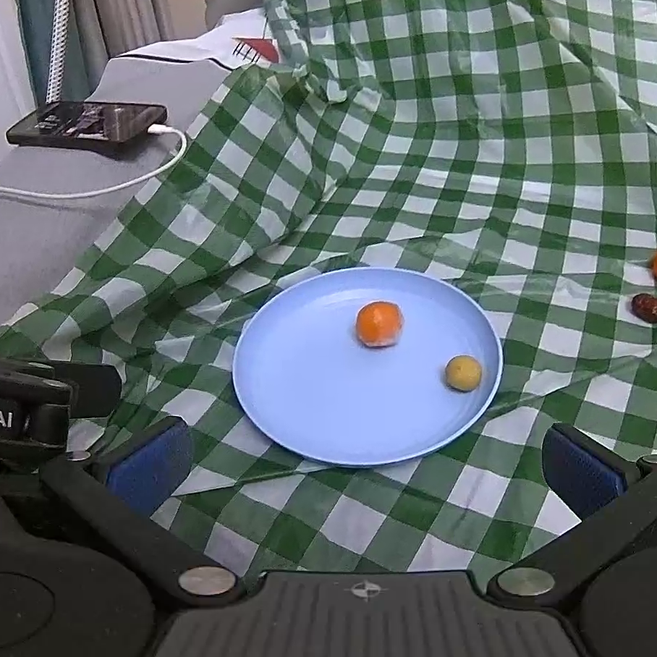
<question>If you start at the phone and move toward the light blue plate seen at (301, 407) in the picture, do you go down or up?
1: up 2: down</question>
<answer>2</answer>
<question>Looking at this image, is the light blue plate seen at (301, 407) too wide for a gripper whose fingers open to 0.09 m?
1: Yes 2: No</question>
<answer>1</answer>
<question>In the picture, would the phone be moved right or left to get to the light blue plate seen at (301, 407)?
1: left 2: right</question>
<answer>2</answer>
<question>The camera is staying still. Which way should the small yellow-brown fruit seen at (464, 372) move so it's centred from side to side in the photo?
1: right 2: left</question>
<answer>2</answer>
<question>Compared to the phone, is the small yellow-brown fruit seen at (464, 372) down or up on screen?
1: up 2: down</question>
<answer>2</answer>
